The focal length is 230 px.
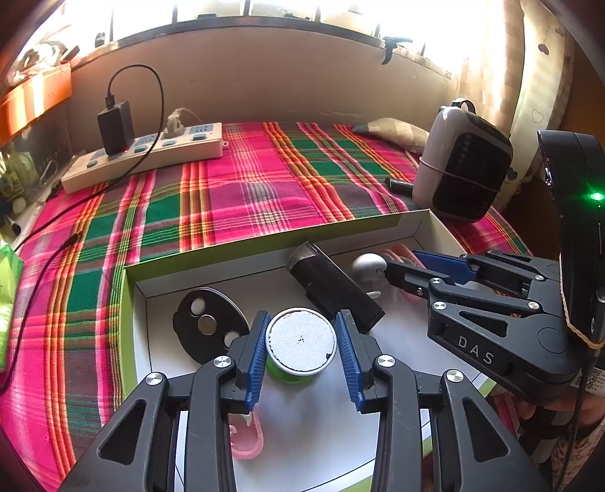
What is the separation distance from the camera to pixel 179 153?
0.780 ft

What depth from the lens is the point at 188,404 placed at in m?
0.063

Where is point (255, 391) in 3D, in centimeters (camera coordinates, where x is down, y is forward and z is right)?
(4.8, 7.2, -1.7)

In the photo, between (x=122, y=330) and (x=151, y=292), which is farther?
(x=151, y=292)

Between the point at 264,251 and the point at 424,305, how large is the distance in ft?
0.416

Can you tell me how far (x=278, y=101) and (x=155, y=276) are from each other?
1.404 feet

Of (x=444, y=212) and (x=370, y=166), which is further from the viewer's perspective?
(x=370, y=166)

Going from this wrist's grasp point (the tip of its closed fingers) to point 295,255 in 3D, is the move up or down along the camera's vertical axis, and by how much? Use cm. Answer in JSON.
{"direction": "up", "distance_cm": 3.6}

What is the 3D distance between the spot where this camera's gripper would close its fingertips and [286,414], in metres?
0.056

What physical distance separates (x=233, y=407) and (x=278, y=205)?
178 mm

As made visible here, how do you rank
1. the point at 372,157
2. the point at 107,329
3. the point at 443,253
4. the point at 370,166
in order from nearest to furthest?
the point at 107,329 → the point at 443,253 → the point at 370,166 → the point at 372,157

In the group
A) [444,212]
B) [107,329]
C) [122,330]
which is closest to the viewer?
[122,330]

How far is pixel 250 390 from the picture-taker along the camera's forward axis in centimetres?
6.9

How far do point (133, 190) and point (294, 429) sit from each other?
275mm

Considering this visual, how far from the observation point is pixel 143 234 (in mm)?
169

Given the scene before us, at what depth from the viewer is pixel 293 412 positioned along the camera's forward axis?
0.106m

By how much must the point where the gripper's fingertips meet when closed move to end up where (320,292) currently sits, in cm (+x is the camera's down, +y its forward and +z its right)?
(-1.5, 0.3, 1.0)

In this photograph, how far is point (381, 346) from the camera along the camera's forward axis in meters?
0.137

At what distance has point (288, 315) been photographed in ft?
0.362

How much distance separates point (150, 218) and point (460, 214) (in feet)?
1.087

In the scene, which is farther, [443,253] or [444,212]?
[444,212]

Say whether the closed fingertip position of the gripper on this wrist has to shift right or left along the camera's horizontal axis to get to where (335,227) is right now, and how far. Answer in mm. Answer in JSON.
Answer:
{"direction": "right", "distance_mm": 22}

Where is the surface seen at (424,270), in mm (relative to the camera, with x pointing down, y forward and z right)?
(8, 136, 78)

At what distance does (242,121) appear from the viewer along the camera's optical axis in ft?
1.324

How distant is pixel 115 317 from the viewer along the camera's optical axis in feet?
0.389

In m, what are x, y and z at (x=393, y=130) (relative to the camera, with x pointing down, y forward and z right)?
(-0.234, 0.361, 0.167)

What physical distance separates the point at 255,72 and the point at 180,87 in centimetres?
14.8
